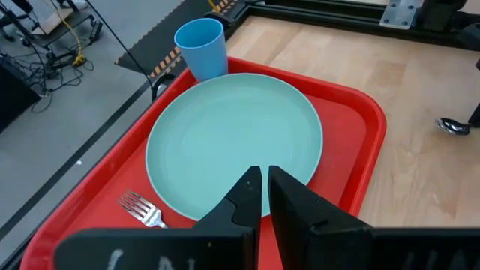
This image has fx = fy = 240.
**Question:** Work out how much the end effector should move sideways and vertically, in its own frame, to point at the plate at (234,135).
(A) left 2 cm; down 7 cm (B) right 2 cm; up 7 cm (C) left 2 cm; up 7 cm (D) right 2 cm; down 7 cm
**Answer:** (A)

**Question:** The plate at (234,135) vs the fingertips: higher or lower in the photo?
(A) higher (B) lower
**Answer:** (A)

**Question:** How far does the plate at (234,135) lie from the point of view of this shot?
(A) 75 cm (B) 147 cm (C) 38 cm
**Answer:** (C)

